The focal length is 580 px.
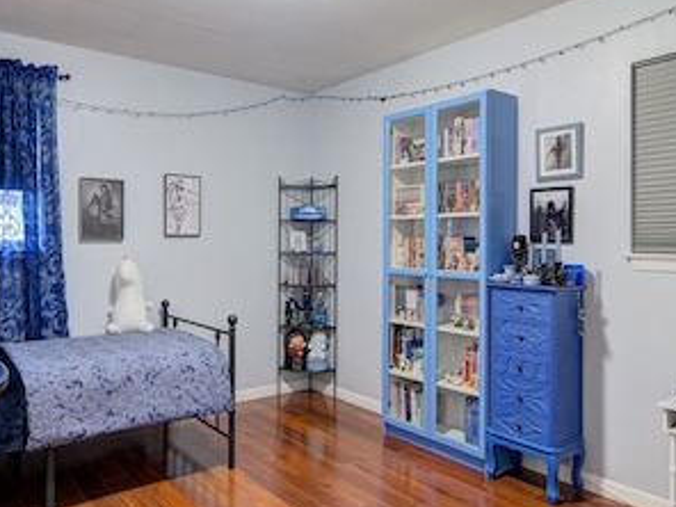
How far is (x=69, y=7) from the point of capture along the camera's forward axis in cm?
310

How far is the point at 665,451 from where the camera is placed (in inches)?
115

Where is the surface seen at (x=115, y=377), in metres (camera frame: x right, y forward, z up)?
(-1.15, 2.82, -0.64)

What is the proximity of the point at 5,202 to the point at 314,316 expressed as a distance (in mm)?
2441

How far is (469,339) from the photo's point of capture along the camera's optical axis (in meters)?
3.69

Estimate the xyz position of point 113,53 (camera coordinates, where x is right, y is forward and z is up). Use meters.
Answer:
(-1.58, 3.89, 1.37)

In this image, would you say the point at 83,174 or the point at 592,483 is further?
the point at 83,174

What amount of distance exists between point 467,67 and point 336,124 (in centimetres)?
129

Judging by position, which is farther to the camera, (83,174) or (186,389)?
(83,174)

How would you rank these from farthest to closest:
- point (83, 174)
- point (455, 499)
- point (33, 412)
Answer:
point (83, 174)
point (455, 499)
point (33, 412)

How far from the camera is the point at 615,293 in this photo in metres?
3.14

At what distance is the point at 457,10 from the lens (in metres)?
3.37

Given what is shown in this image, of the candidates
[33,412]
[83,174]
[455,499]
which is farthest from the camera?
[83,174]

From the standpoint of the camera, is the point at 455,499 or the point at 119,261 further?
the point at 119,261

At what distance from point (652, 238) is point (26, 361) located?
10.3 ft

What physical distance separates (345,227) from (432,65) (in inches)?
53.7

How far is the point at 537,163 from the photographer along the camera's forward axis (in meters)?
3.45

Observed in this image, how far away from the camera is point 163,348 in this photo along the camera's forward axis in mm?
3192

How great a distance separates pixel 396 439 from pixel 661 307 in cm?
174

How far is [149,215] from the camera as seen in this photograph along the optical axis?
4.11 meters

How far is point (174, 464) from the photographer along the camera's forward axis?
3256 millimetres

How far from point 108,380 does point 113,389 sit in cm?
5

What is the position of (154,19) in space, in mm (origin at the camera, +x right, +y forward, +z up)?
(-1081, 3284, 1342)
